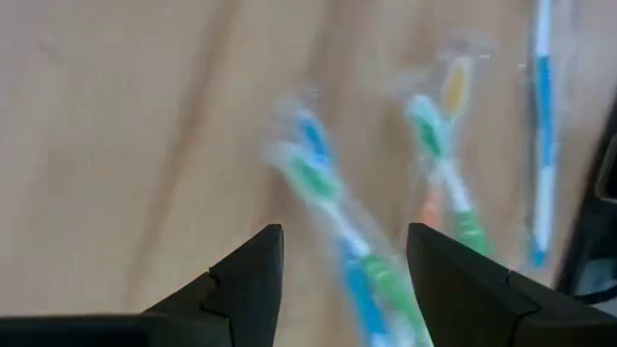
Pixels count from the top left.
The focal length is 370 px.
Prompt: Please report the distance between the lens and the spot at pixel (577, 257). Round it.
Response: 22 cm

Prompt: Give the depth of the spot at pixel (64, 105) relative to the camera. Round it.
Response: 15 cm

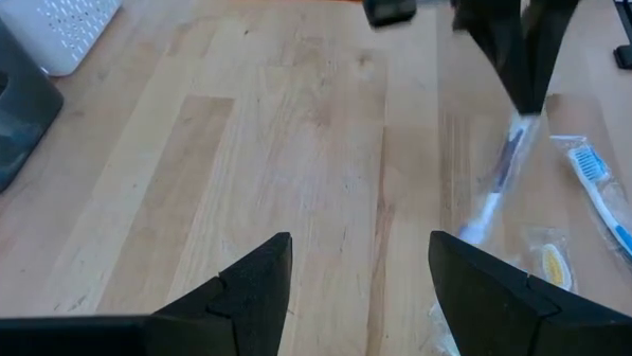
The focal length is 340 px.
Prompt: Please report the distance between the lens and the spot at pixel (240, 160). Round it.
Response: 29 cm

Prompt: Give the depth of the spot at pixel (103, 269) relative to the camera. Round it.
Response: 25 cm

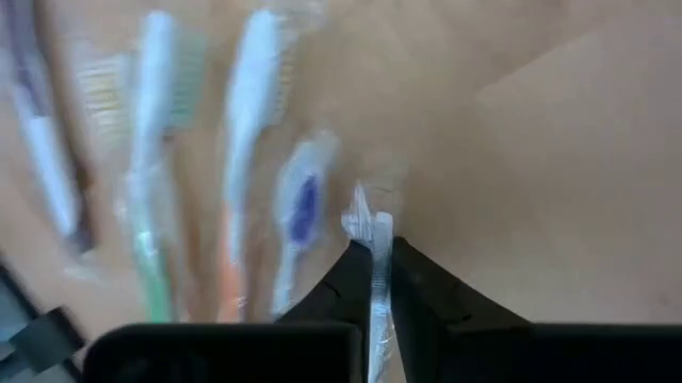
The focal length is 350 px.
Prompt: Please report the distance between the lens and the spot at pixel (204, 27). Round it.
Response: 11 cm

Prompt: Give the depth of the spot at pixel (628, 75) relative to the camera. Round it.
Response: 8 cm

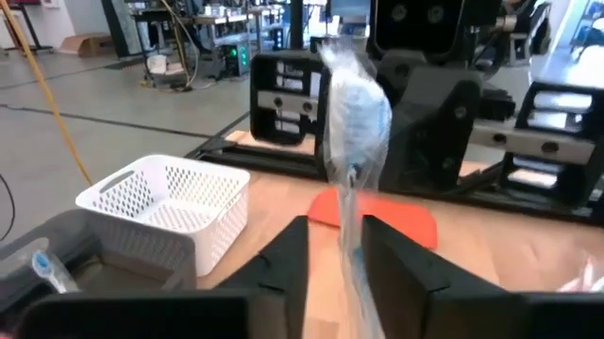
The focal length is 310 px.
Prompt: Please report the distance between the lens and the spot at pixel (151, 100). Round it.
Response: 374 cm

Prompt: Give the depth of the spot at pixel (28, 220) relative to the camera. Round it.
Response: 177 cm

